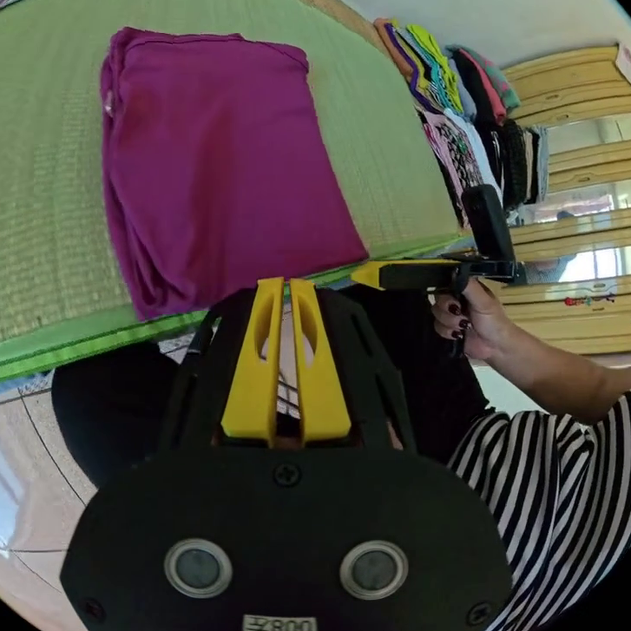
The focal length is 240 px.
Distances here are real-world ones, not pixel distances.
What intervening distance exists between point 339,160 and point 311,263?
231mm

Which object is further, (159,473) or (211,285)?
(211,285)

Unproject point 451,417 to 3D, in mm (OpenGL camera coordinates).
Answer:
(234, -177, -365)

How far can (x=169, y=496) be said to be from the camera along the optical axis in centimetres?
4.1

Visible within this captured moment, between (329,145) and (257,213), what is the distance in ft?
0.78

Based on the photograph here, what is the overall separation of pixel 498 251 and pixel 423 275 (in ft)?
0.37

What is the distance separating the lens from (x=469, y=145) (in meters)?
0.70

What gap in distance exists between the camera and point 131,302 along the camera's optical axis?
0.18 m

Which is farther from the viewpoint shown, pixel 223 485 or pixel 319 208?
pixel 319 208

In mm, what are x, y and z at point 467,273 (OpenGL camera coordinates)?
(148, 37, -210)

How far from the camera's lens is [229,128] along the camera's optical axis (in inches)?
8.99

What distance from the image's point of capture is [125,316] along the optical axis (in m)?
0.18

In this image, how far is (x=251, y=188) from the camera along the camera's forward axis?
0.25 metres

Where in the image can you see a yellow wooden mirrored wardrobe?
[606,247]

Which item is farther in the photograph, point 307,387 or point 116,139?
point 116,139

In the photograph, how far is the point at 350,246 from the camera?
14.32 inches

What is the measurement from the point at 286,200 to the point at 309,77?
34.4 centimetres

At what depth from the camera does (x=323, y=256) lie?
32.6 centimetres
